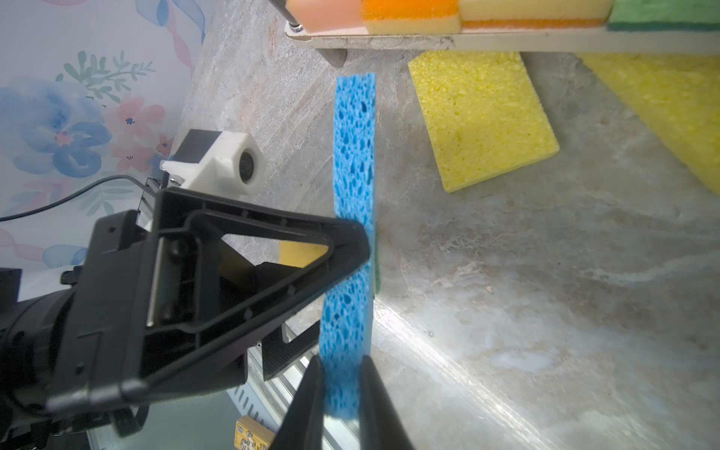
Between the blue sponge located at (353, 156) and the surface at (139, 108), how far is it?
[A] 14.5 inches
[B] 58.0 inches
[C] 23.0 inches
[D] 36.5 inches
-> [C] 23.0 inches
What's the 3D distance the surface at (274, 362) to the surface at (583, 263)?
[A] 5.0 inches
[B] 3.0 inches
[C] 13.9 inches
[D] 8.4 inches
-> [D] 8.4 inches
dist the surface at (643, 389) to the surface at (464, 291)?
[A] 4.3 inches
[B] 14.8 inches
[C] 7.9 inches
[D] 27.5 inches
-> [A] 4.3 inches
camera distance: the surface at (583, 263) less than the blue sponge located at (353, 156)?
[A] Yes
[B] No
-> [B] No
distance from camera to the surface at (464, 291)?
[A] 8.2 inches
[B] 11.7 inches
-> [A] 8.2 inches
